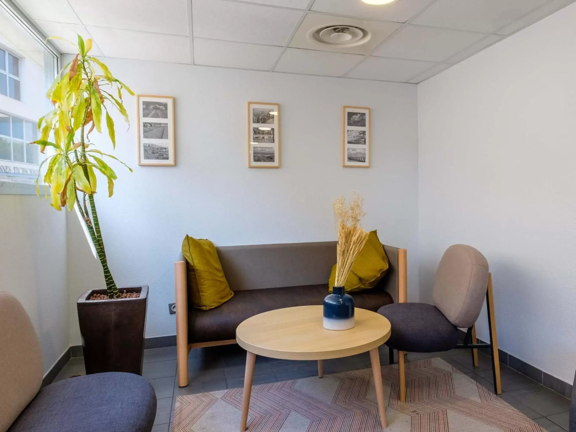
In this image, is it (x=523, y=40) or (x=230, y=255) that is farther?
(x=230, y=255)

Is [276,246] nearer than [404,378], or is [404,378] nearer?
[404,378]

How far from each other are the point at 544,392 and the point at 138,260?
10.4 ft

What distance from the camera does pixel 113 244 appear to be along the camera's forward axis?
3.17 m

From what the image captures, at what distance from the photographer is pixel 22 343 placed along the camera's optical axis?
4.97ft

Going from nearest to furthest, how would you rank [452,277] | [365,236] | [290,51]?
[365,236], [452,277], [290,51]

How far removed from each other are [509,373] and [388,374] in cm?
88

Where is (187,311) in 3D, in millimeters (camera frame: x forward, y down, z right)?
(2601, 670, -704)

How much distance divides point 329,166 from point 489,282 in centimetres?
177

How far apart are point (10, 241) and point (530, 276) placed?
3.32 metres

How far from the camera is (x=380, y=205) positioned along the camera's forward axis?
12.4 ft

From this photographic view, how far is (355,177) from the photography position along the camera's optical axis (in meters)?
3.71

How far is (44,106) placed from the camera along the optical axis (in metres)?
2.87

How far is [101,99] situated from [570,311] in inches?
125

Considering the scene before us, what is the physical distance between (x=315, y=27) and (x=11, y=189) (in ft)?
7.05

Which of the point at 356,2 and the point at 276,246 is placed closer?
the point at 356,2

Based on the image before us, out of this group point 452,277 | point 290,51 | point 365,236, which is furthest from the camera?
point 290,51

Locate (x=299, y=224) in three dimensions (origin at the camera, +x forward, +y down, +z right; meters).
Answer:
(3.58, 0.08, 0.12)

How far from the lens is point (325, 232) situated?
12.0 ft

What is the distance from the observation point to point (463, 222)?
10.6ft

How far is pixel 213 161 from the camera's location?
11.0 ft

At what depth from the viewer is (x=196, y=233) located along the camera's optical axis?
3.35 metres

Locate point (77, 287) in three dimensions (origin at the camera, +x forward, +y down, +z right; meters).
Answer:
(3.13, 0.60, -1.77)
